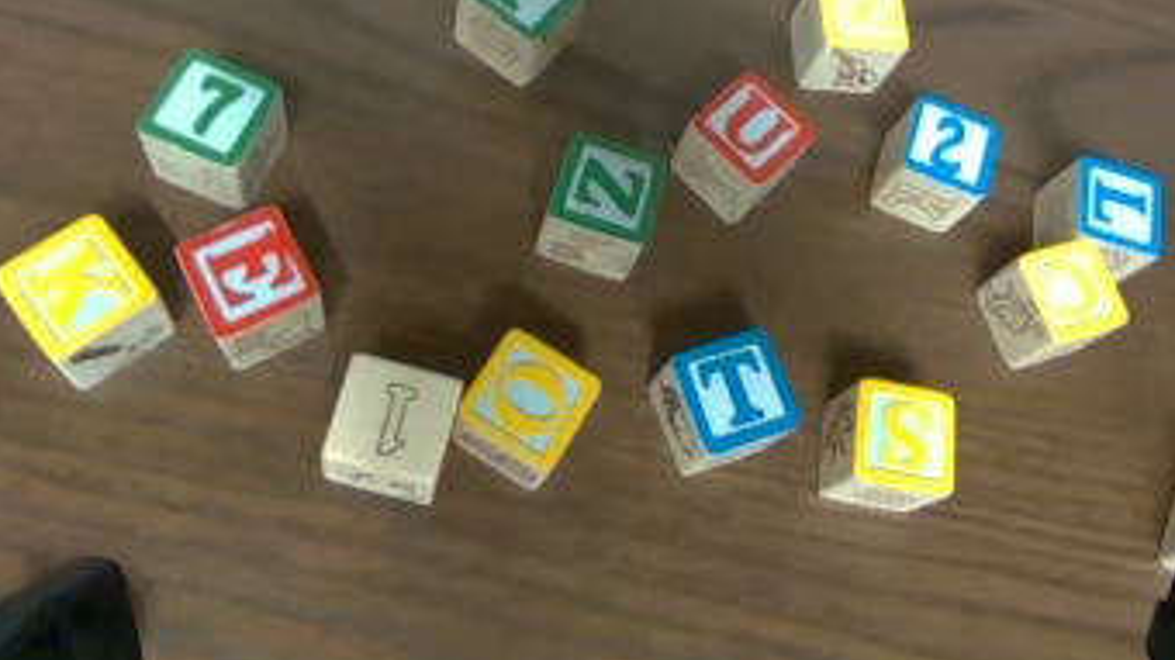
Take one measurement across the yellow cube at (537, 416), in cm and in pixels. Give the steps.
Actual span ≈ 2.9 cm
Edge pixels: (477, 380), (572, 438)
Span in pixels = √((572 - 477)² + (438 - 380)²) = 111 px
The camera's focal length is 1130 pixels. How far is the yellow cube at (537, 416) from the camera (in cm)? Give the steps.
Depth = focal length · actual span / span in pixels = 1130 · 2.9 / 111 = 29.5 cm
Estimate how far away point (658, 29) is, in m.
0.392
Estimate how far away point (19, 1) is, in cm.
34.6
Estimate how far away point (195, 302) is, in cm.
32.1
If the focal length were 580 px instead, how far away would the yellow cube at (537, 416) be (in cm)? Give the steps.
Depth = focal length · actual span / span in pixels = 580 · 2.9 / 111 = 15.2 cm
